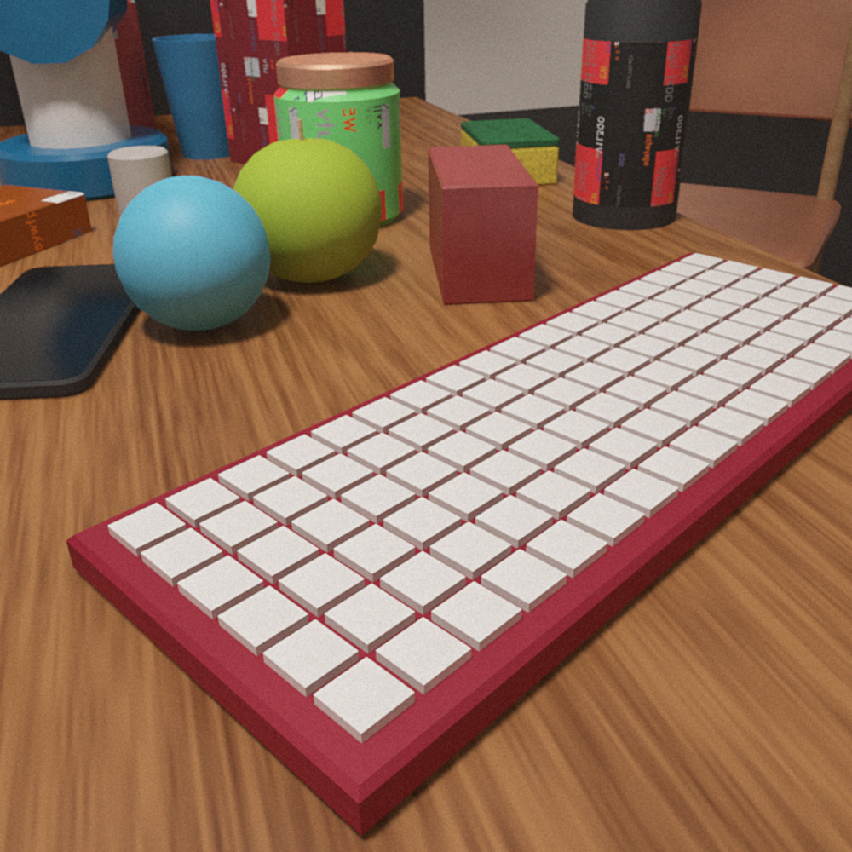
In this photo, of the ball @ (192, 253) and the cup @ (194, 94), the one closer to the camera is the ball.
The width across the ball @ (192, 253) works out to 6.9 cm.
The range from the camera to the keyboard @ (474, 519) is 25.7 cm.
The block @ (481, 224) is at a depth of 42.9 cm.
